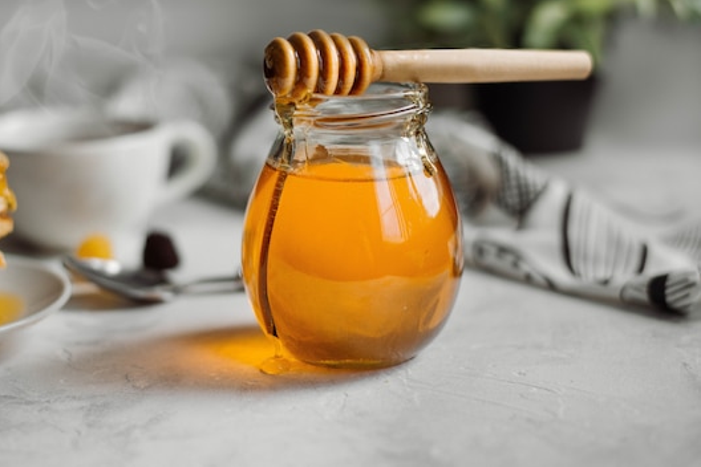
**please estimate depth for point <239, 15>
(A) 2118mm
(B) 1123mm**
(B)

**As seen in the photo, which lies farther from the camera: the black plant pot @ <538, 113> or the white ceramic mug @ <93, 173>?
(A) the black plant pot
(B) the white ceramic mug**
(A)

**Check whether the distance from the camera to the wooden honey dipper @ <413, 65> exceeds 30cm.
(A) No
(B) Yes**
(B)

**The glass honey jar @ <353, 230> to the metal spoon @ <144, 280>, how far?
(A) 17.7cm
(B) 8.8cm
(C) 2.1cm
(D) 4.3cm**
(A)

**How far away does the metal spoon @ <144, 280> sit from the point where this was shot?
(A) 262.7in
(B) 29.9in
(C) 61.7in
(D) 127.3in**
(B)

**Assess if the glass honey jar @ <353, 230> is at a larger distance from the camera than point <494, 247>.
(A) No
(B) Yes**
(A)

